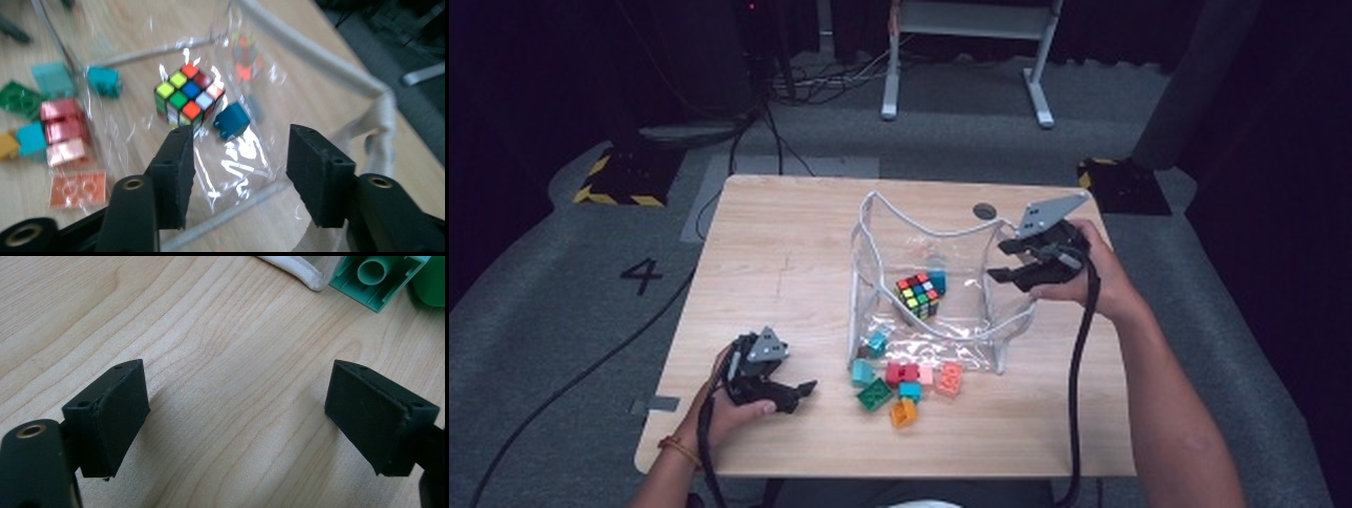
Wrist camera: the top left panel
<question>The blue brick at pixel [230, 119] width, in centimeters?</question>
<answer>3.9 cm</answer>
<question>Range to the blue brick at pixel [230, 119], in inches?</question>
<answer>11.0 in</answer>
